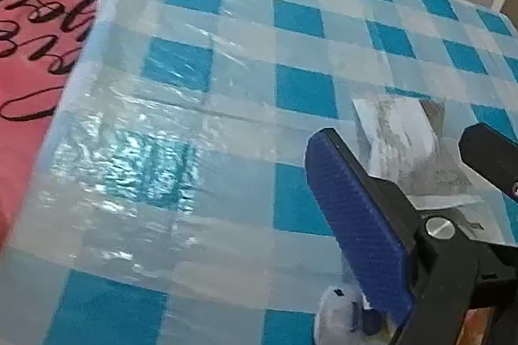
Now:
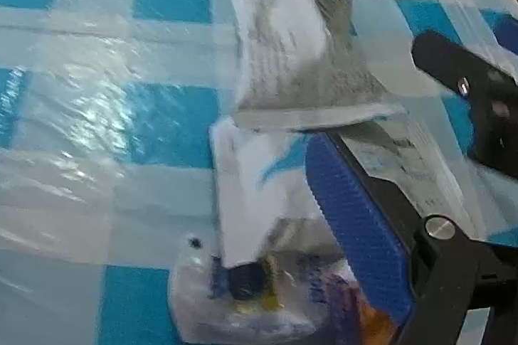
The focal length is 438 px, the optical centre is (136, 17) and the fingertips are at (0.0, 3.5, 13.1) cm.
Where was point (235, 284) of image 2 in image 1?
[365, 323]
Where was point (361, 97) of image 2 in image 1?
[454, 189]
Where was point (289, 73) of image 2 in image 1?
[408, 168]
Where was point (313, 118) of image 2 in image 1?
[421, 203]
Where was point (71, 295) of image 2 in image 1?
[239, 333]
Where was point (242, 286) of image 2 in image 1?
[368, 325]
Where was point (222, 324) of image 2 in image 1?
out of view
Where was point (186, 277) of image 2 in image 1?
[332, 317]
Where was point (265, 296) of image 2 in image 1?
[383, 332]
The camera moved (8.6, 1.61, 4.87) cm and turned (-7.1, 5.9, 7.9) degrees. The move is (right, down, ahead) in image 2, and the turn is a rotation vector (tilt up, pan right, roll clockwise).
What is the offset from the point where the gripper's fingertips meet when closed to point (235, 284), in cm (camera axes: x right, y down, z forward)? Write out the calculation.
Same point in image 1: (365, 323)
Lens distortion: too large to triangulate
Estimated depth ≈ 15.6 cm
Right of the camera ≈ 4.2 cm
Down from the camera ≈ 11.2 cm
Offset = (right, down, depth) − fingertips = (4.2, 11.2, 15.6) − (0.0, 3.5, 13.1) = (4.2, 7.7, 2.5) cm
If I closed now, would that point be between the fingertips? no
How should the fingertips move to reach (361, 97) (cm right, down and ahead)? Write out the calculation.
Same point in image 1: (454, 189)
Lens distortion: too large to triangulate
Estimated depth ≈ 21.1 cm
Right of the camera ≈ 12.1 cm
Down from the camera ≈ 4.3 cm
Offset = (right, down, depth) − fingertips = (12.1, 4.3, 21.1) − (0.0, 3.5, 13.1) = (12.1, 0.8, 8.0) cm
If I closed now, would that point be between the fingertips? no
